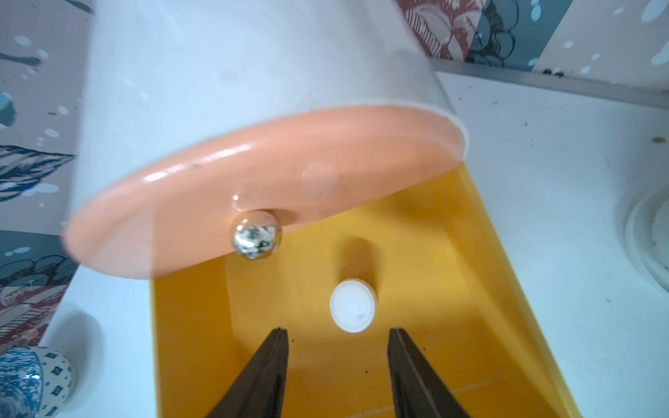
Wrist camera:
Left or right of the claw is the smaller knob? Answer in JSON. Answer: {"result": "left"}
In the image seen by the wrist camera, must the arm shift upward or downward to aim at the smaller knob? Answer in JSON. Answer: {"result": "up"}
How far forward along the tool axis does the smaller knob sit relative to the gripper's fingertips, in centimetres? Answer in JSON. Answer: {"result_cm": 2.4}
